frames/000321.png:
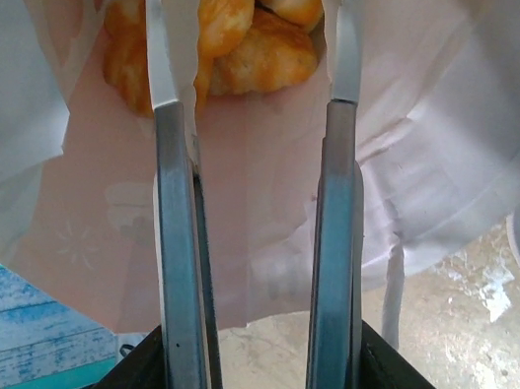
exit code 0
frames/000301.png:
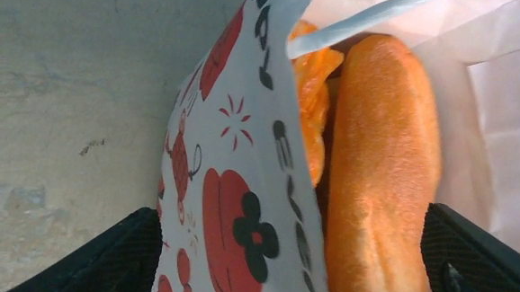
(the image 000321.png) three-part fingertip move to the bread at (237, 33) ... Left 1.4 centimetres, up 6.1 centimetres, forward 14.7 centimetres
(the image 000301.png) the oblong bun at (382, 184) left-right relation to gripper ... Right
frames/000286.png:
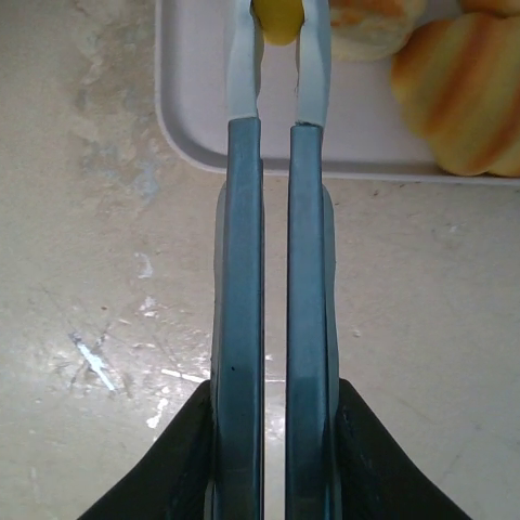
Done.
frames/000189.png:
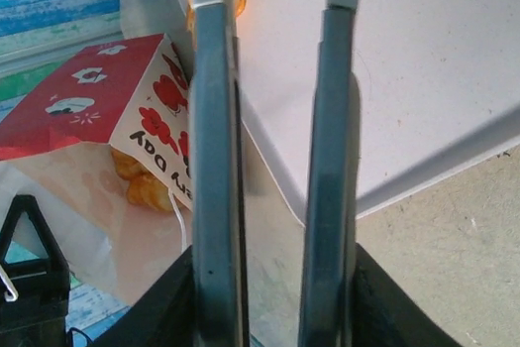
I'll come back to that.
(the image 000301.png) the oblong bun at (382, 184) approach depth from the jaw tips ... 7.5 centimetres
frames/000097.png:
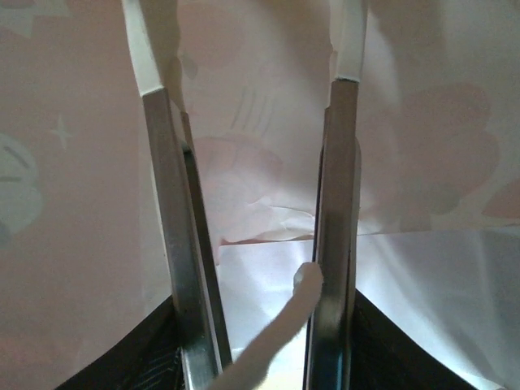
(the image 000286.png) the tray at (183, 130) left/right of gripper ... Left
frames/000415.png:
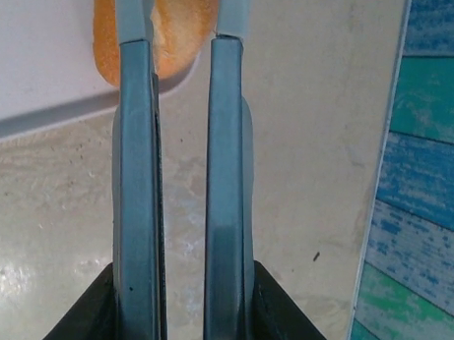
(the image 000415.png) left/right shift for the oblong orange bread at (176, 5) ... Left 0.4 centimetres
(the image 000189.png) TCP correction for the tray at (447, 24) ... Right 6.4 centimetres, up 4.1 centimetres
